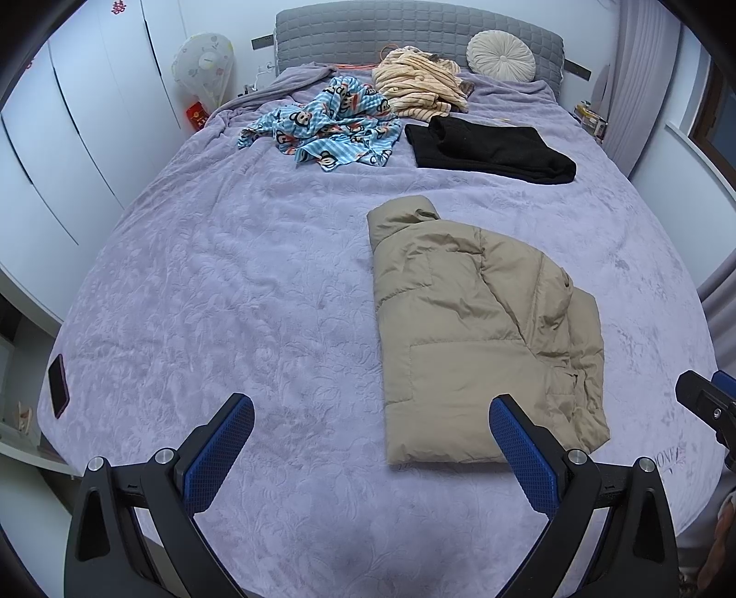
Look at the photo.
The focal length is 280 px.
The photo places the black folded garment located at (487, 147) at a depth of 61.8 centimetres.
A string stretched from the beige puffer jacket located at (478, 331) to the black folded garment located at (487, 147) would measure 60.8 centimetres.
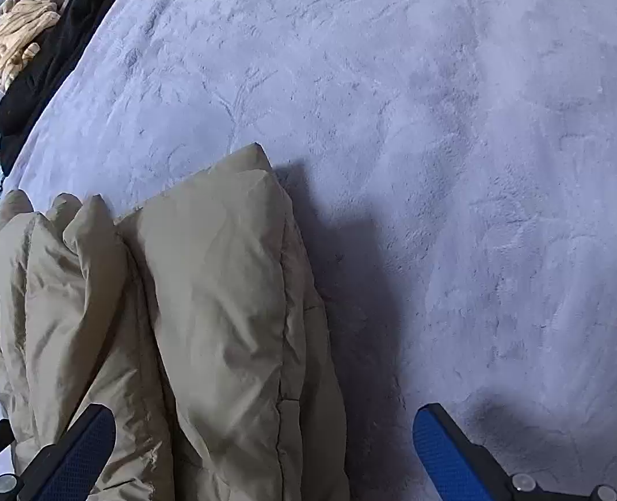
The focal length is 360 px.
The photo places pixel (18, 247) at a depth of 13.9 centimetres.
A string stretched from pixel (240, 317) to the stacked layers located at (156, 374) would measure 5.8 centimetres.
